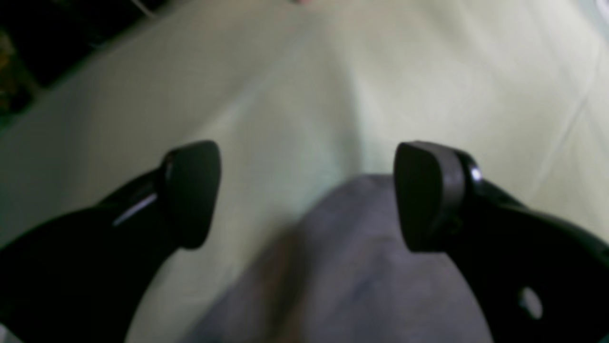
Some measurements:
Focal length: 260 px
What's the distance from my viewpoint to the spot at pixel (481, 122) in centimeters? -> 22.5 centimeters.
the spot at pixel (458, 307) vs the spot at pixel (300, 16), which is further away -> The spot at pixel (300, 16).
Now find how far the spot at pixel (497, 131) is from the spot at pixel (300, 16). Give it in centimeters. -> 20.0 centimeters.
